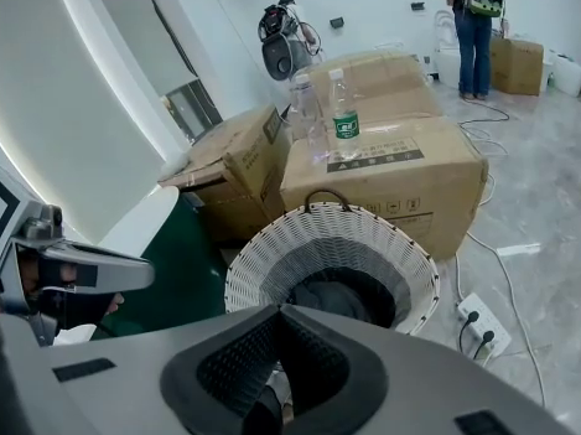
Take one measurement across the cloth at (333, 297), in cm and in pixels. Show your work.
Real size ≈ 23.3 cm
Opposite edges: (294, 287), (364, 305)
Size in pixels = sqrt((364 - 294)^2 + (305 - 287)^2) = 72 px
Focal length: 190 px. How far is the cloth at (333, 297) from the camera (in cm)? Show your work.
Depth = focal length * real size / size in pixels = 190 * 23.3 / 72 = 61.5 cm
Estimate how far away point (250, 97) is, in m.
1.900
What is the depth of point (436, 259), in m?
0.576
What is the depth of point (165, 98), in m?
1.338
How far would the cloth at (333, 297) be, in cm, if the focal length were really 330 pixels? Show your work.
Depth = focal length * real size / size in pixels = 330 * 23.3 / 72 = 106.8 cm
